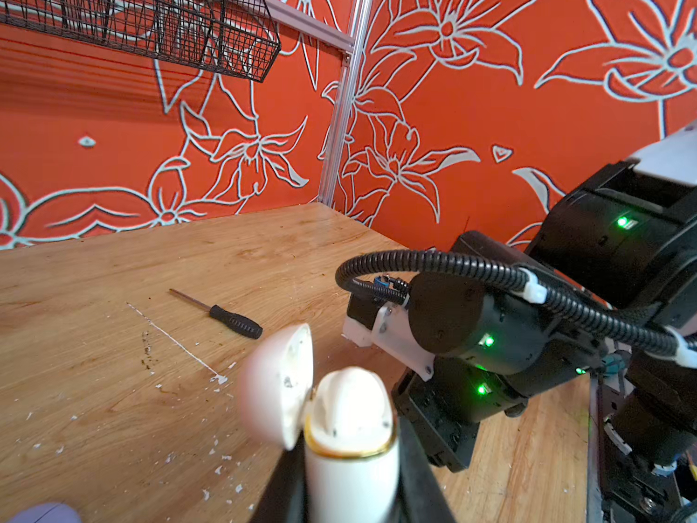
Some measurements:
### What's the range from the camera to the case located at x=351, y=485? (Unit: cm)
approx. 6.5 centimeters

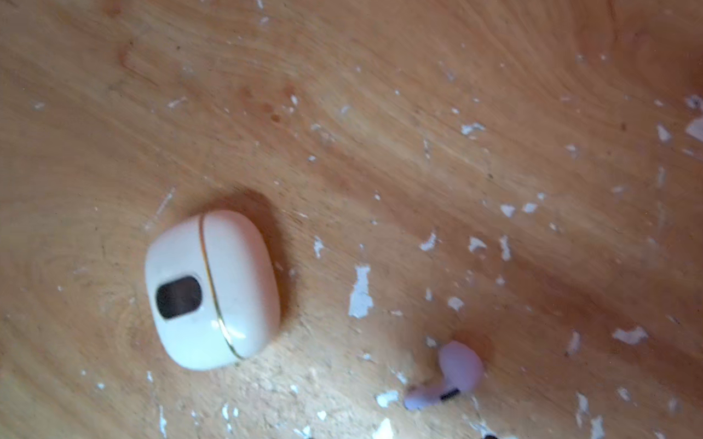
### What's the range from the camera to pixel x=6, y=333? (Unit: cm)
approx. 18.5 centimeters

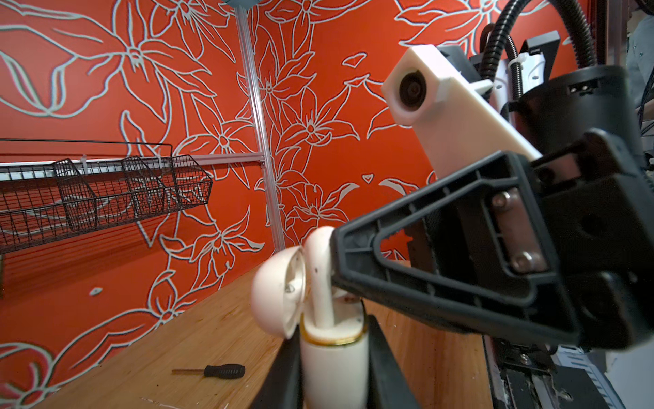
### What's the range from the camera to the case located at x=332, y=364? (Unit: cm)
approx. 6.3 centimeters

